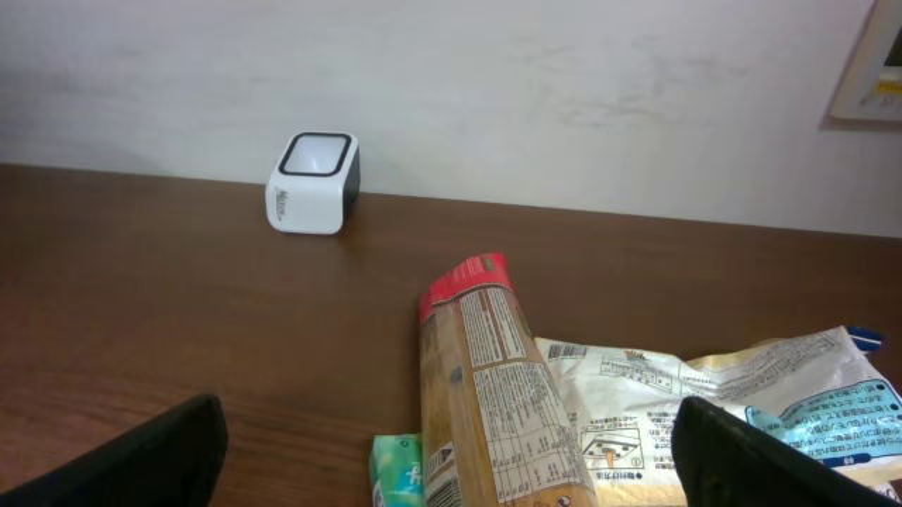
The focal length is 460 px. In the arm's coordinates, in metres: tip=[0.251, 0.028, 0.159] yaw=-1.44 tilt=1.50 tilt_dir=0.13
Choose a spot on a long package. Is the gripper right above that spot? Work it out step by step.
Long package: at (492, 380)
Spot straight below the gripper: below the picture
Error right in the picture ≈ 0.026 m
Error up in the picture ≈ 0.123 m
Picture right, in the arm's axes = (cos(yaw), sin(yaw)) = (cos(-1.44), sin(-1.44)) = (0.130, -0.991)
Picture up, in the arm's axes = (-sin(yaw), cos(yaw)) = (0.991, 0.130)
Move = error right × picture right + error up × picture up = 0.026 × (0.130, -0.991) + 0.123 × (0.991, 0.130) = (0.125, -0.010) m
Target = tip + move = (0.251, 0.028) + (0.125, -0.010) = (0.376, 0.018) m
Distance to move = √(0.125² + (-0.010)²) = 0.125 m
Lined up (within 0.02 m)? 0.125 ≥ 0.02, so no
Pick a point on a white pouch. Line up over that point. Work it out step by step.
White pouch: at (640, 389)
Spot straight below the gripper: below the picture
Error right in the picture ≈ 0.114 m
Error up in the picture ≈ 0.128 m
Picture right, in the arm's axes = (cos(yaw), sin(yaw)) = (cos(-1.44), sin(-1.44)) = (0.130, -0.991)
Picture up, in the arm's axes = (-sin(yaw), cos(yaw)) = (0.991, 0.130)
Move = error right × picture right + error up × picture up = 0.114 × (0.130, -0.991) + 0.128 × (0.991, 0.130) = (0.142, -0.096) m
Target = tip + move = (0.251, 0.028) + (0.142, -0.096) = (0.393, -0.068) m
Distance to move = √(0.142² + (-0.096)²) = 0.171 m
Lined up before moving (within 0.02 m)? 0.171 ≥ 0.02, so no
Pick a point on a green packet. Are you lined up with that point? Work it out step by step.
Green packet: at (398, 469)
Spot straight below the gripper: below the picture
Error right in the picture ≈ -0.024 m
Error up in the picture ≈ 0.093 m
Picture right, in the arm's axes = (cos(yaw), sin(yaw)) = (cos(-1.44), sin(-1.44)) = (0.130, -0.991)
Picture up, in the arm's axes = (-sin(yaw), cos(yaw)) = (0.991, 0.130)
Move = error right × picture right + error up × picture up = -0.024 × (0.130, -0.991) + 0.093 × (0.991, 0.130) = (0.089, 0.036) m
Target = tip + move = (0.251, 0.028) + (0.089, 0.036) = (0.340, 0.064) m
Distance to move = √(0.089² + 0.036²) = 0.096 m
Lined up (within 0.02 m)? 0.096 ≥ 0.02, so no
